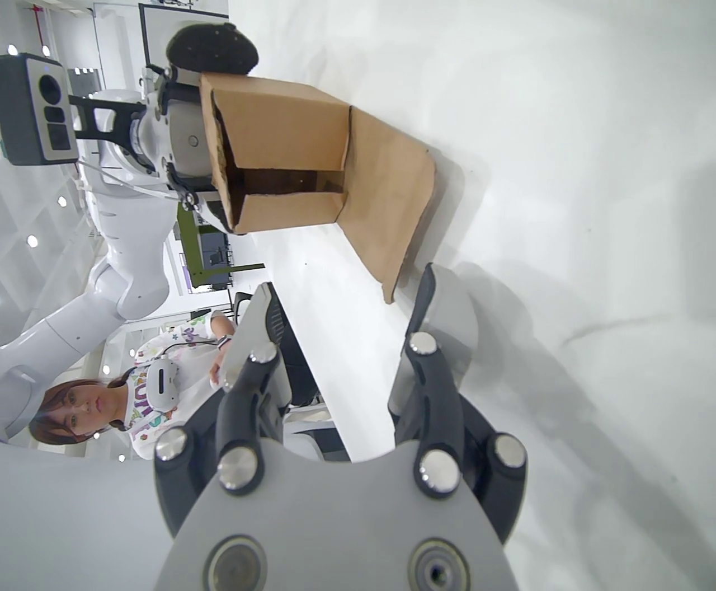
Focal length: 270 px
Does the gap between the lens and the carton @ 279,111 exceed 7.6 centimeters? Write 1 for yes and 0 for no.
1
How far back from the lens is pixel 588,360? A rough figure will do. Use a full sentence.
Seen from the camera, pixel 588,360 lies at a depth of 7 centimeters.
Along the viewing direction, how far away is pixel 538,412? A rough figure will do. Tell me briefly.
The camera is separated from pixel 538,412 by 8 centimeters.
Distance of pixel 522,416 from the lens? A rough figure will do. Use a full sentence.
Seen from the camera, pixel 522,416 lies at a depth of 9 centimeters.
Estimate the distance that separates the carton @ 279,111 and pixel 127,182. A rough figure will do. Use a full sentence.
Measured in 3D, the distance from the carton @ 279,111 to pixel 127,182 is 26 centimeters.
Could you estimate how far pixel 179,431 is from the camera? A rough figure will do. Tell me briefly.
The depth at pixel 179,431 is 6 centimeters.
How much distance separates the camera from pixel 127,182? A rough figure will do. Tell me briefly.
Along the camera's viewing axis, pixel 127,182 is 28 centimeters out.
